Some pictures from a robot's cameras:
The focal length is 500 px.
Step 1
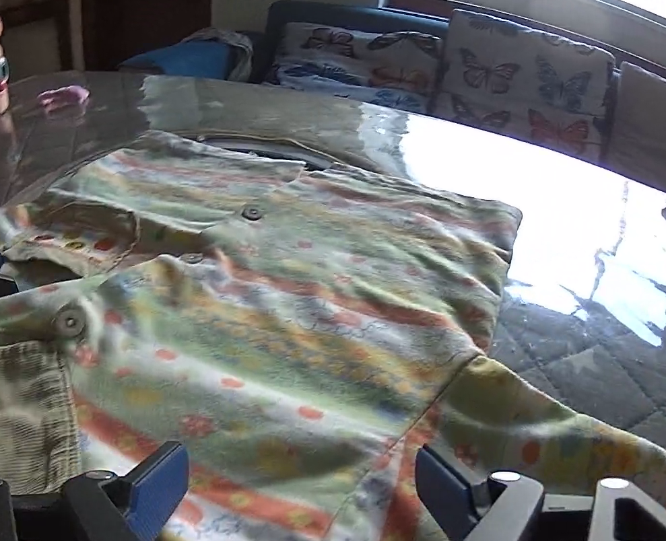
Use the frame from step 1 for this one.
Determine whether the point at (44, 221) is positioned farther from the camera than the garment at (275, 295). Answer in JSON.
{"answer": true}

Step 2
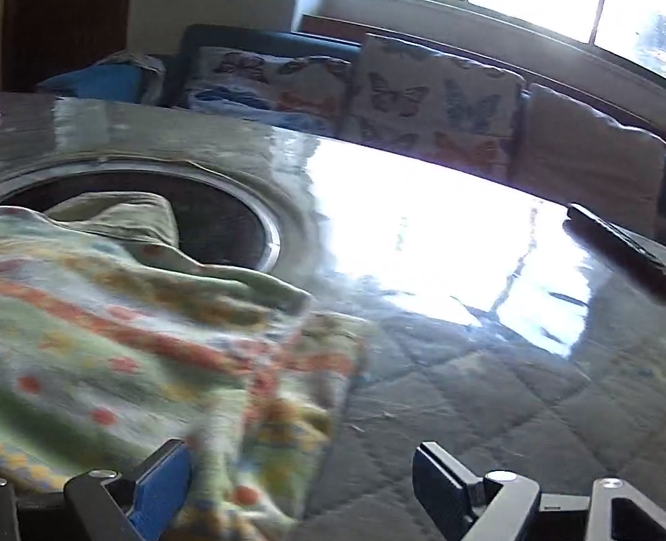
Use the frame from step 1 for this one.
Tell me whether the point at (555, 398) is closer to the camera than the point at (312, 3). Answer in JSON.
{"answer": true}

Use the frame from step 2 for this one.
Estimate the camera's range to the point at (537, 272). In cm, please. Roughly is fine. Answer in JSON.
{"answer_cm": 40}

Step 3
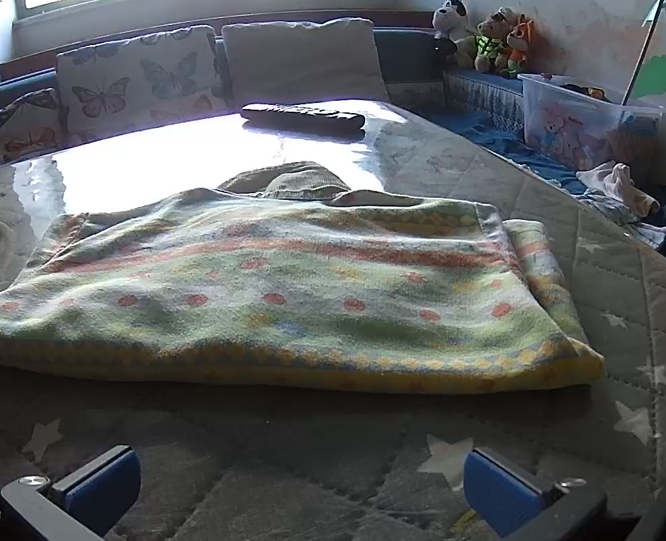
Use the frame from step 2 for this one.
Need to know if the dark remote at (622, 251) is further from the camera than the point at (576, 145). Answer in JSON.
{"answer": false}

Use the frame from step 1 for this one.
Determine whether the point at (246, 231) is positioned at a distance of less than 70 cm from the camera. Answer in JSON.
{"answer": true}

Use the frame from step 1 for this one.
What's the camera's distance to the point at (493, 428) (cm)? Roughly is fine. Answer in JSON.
{"answer_cm": 19}

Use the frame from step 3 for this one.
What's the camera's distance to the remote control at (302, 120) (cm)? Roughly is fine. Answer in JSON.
{"answer_cm": 58}

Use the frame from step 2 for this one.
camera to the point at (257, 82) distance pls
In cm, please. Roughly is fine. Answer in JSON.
{"answer_cm": 177}

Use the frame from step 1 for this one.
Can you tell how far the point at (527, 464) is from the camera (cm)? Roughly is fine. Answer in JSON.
{"answer_cm": 18}

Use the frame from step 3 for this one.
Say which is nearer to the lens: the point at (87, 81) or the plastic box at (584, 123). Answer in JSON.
{"answer": "plastic box at (584, 123)"}

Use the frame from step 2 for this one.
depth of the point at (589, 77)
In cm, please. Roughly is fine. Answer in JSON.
{"answer_cm": 226}

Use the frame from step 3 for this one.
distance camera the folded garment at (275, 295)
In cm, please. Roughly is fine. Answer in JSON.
{"answer_cm": 22}

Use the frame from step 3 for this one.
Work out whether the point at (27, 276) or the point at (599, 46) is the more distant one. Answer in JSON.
{"answer": "point at (599, 46)"}

